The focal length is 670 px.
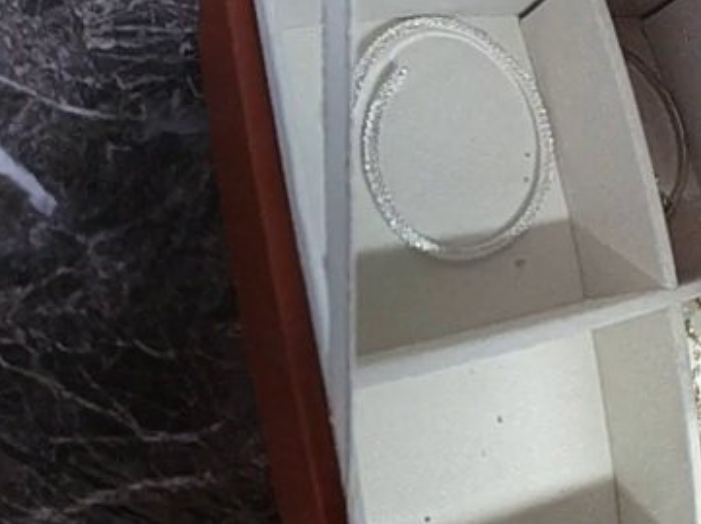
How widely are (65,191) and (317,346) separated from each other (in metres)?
0.086

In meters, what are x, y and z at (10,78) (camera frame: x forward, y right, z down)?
(0.141, -0.081, -0.043)

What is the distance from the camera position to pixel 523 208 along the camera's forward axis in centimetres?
16.2

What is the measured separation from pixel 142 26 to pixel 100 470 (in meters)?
0.105

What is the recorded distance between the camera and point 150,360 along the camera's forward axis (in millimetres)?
143

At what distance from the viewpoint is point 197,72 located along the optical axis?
0.500 feet

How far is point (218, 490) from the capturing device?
144 mm

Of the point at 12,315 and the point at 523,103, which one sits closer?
the point at 12,315

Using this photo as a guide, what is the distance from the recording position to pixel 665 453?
142 millimetres

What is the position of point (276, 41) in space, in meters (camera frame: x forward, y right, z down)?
(0.094, -0.011, -0.032)

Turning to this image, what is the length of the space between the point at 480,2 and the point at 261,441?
11.9cm

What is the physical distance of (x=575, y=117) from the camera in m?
0.156

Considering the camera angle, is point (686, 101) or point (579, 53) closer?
point (579, 53)

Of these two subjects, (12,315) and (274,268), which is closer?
(274,268)

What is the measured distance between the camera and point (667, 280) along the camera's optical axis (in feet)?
0.448

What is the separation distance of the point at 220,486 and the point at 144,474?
17 mm

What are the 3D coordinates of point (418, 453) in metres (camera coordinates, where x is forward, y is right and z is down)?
(0.148, 0.016, 0.044)

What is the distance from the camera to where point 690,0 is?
0.530ft

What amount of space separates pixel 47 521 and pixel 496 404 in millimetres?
108

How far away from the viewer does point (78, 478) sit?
0.446 ft

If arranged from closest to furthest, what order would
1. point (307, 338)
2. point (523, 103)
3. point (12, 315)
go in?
point (307, 338)
point (12, 315)
point (523, 103)

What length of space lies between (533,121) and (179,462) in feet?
0.394

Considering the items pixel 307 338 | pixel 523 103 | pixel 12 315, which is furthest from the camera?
pixel 523 103
